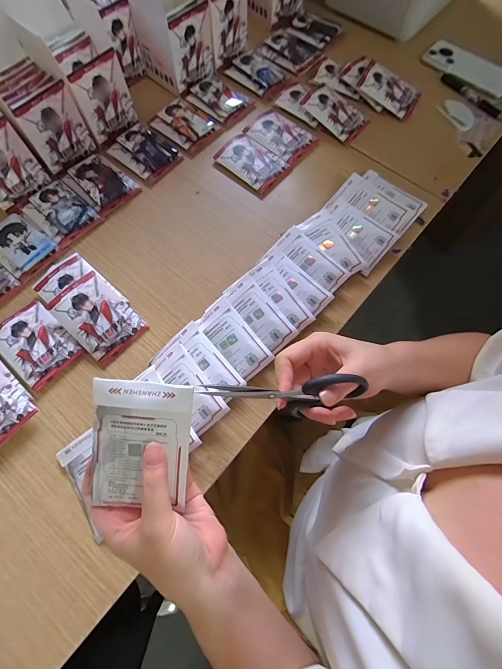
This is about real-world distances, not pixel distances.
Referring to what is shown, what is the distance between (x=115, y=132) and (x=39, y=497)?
53.2 cm

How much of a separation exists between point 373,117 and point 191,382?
54.0 cm

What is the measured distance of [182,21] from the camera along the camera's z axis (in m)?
0.48

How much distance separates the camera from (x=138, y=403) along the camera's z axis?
238 mm

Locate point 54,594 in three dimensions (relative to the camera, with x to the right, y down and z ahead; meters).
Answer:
(-0.195, 0.258, 0.322)

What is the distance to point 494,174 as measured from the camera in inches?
41.56

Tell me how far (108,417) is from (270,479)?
1.131ft

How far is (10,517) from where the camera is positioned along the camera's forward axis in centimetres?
34.4

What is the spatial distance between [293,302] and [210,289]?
0.11 metres

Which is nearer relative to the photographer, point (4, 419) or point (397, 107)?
point (4, 419)

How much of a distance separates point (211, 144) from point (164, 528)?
0.54m

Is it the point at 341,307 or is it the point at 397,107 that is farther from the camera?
the point at 397,107

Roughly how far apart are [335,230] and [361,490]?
1.061 feet

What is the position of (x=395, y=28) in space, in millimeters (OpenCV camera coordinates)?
(277, -590, 624)

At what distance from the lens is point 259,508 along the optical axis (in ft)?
1.66

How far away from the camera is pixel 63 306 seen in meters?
0.40

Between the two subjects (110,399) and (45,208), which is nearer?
(110,399)

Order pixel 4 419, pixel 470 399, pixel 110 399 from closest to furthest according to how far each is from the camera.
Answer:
pixel 110 399 → pixel 470 399 → pixel 4 419

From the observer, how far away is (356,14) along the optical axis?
64.4 centimetres

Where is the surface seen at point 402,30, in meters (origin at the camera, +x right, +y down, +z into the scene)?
(0.294, -0.590, 0.629)

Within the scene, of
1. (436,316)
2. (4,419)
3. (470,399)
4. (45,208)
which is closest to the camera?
(470,399)

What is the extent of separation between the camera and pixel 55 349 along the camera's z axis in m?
0.40

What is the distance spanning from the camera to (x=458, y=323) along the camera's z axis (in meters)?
1.41
